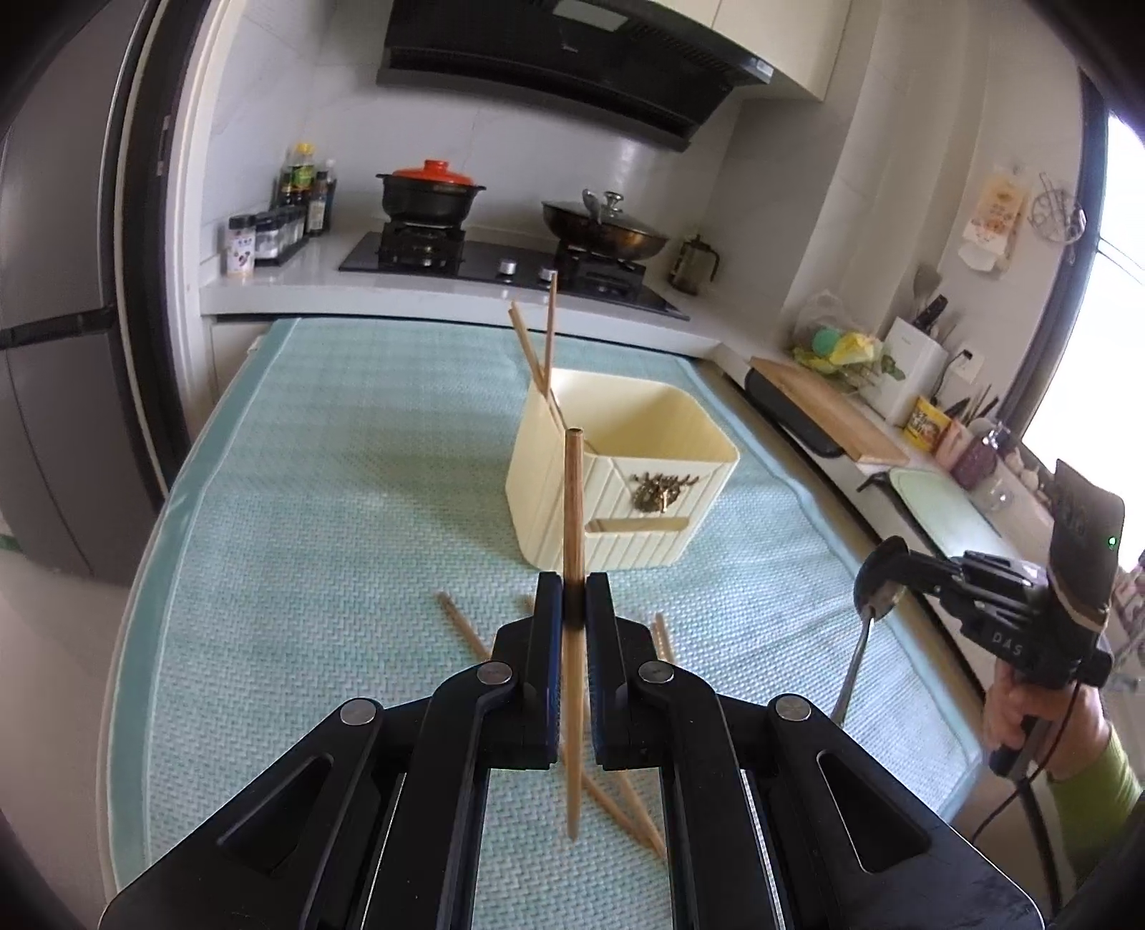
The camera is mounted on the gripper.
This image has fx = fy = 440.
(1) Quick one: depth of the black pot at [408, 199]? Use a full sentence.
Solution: From where the picture was taken, the black pot at [408, 199] is about 748 millimeters away.
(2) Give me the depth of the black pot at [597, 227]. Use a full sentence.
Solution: The black pot at [597, 227] lies at roughly 844 millimeters from the camera.
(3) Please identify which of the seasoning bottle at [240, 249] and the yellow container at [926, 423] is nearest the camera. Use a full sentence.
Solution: For the seasoning bottle at [240, 249] versus the yellow container at [926, 423], closer to the camera is the seasoning bottle.
